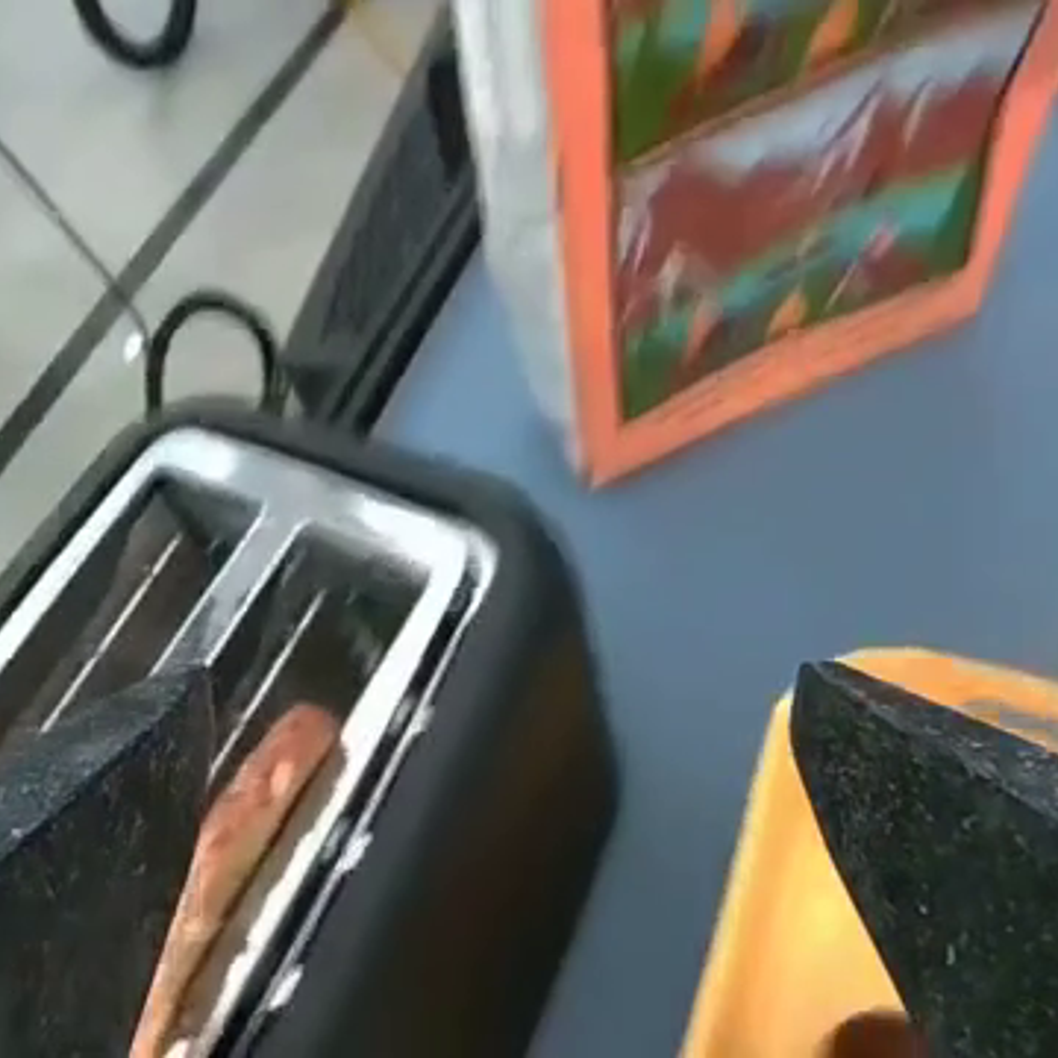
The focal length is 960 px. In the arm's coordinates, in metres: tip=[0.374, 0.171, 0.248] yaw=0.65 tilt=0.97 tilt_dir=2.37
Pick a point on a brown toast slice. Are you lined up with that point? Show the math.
Brown toast slice: at (251, 841)
Going straight down, the gripper lands at: (635, 1024)
Gap right in the picture ≈ -0.063 m
Gap up in the picture ≈ 0.009 m
Picture right, in the arm's axes = (cos(yaw), sin(yaw)) = (cos(0.65), sin(0.65)) = (0.796, 0.605)
Picture up, in the arm's axes = (-sin(yaw), cos(yaw)) = (-0.605, 0.796)
Move = gap right × picture right + gap up × picture up = -0.063 × (0.796, 0.605) + 0.009 × (-0.605, 0.796) = (-0.056, -0.031) m
Goal = tip + move = (0.374, 0.171) + (-0.056, -0.031) = (0.318, 0.140) m
Distance to move = √((-0.056)² + (-0.031)²) = 0.064 m
Lined up (within 0.02 m)? 0.064 ≥ 0.02, so no
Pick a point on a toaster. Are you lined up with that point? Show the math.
Toaster: at (377, 677)
Going straight down, the gripper lands at: (635, 1024)
Gap right in the picture ≈ -0.040 m
Gap up in the picture ≈ 0.043 m
Picture right, in the arm's axes = (cos(yaw), sin(yaw)) = (cos(0.65), sin(0.65)) = (0.796, 0.605)
Picture up, in the arm's axes = (-sin(yaw), cos(yaw)) = (-0.605, 0.796)
Move = gap right × picture right + gap up × picture up = -0.040 × (0.796, 0.605) + 0.043 × (-0.605, 0.796) = (-0.058, 0.010) m
Goal = tip + move = (0.374, 0.171) + (-0.058, 0.010) = (0.316, 0.181) m
Distance to move = √((-0.058)² + 0.010²) = 0.059 m
Lined up (within 0.02 m)? 0.059 ≥ 0.02, so no
